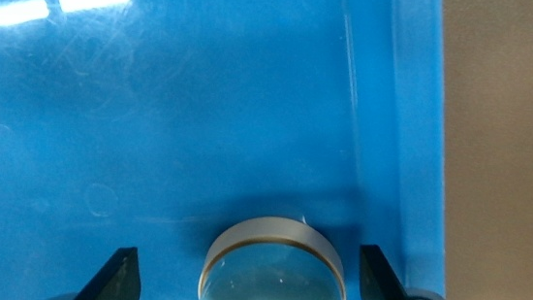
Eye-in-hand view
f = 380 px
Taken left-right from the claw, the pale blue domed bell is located 10 mm to the right.
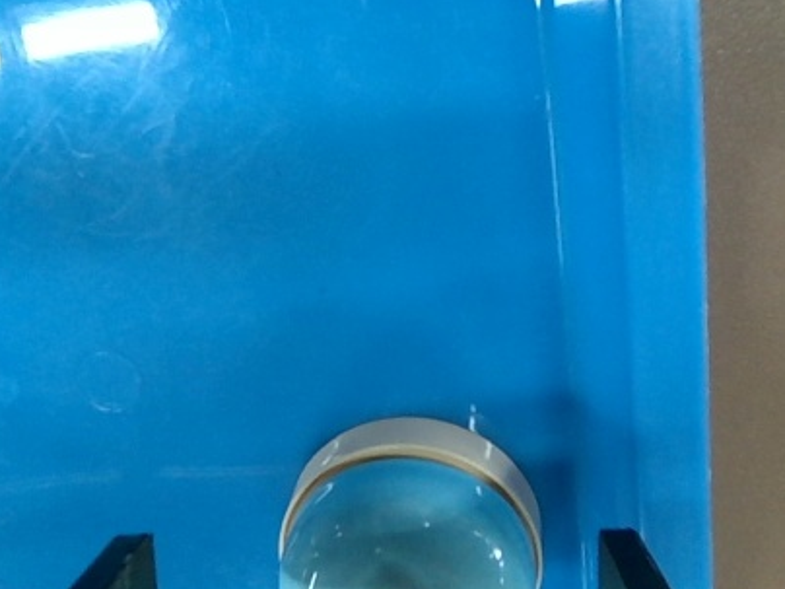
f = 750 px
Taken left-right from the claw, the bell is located 8 mm to the right.
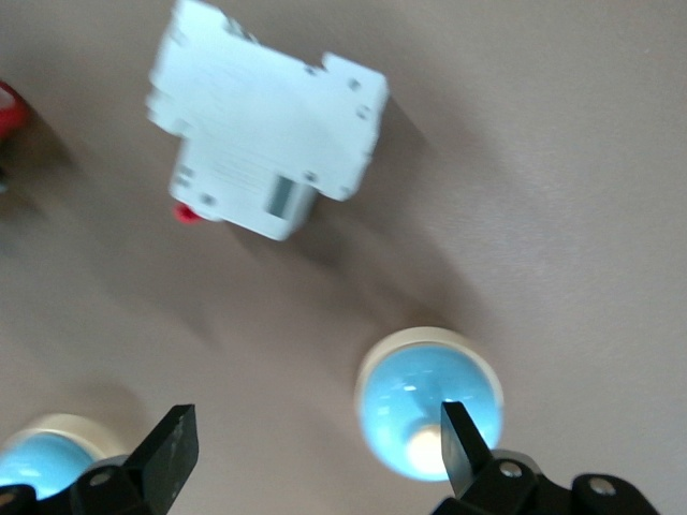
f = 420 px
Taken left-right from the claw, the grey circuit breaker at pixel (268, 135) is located 16 mm to the left.
